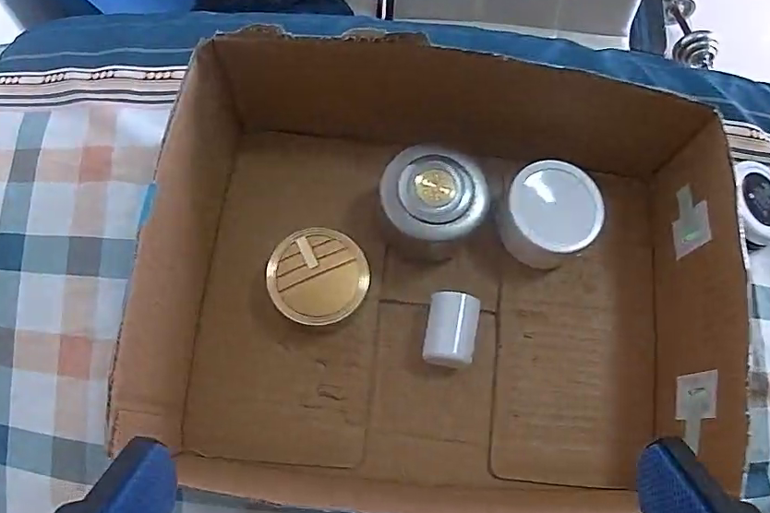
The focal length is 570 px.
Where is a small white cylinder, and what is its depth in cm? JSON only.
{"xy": [451, 327], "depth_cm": 34.8}
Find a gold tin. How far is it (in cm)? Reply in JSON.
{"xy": [317, 276], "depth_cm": 34.4}
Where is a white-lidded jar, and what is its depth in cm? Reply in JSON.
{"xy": [552, 211], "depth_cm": 35.4}
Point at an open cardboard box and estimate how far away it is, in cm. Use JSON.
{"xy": [700, 331], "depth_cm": 32.3}
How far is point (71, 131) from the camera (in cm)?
39.0
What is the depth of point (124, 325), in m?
0.25
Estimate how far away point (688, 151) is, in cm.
35.2
